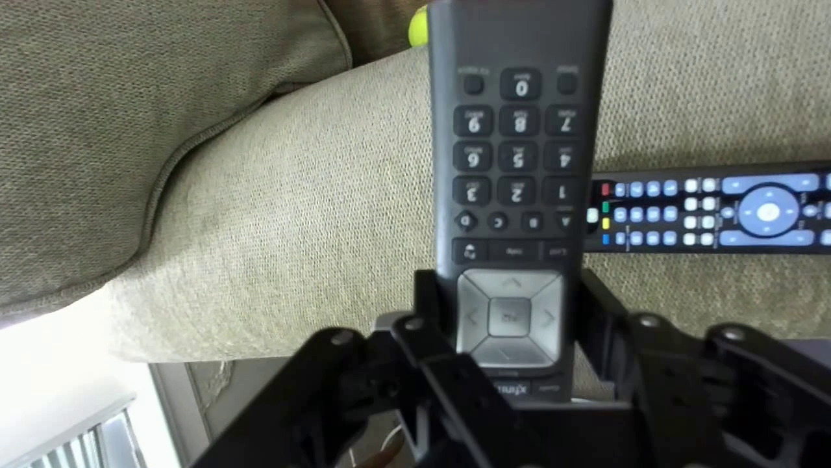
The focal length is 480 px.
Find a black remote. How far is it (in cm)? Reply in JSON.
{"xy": [517, 51], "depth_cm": 12.6}
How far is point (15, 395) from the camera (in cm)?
70.5
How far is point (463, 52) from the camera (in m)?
0.128
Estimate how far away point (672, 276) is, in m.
0.297
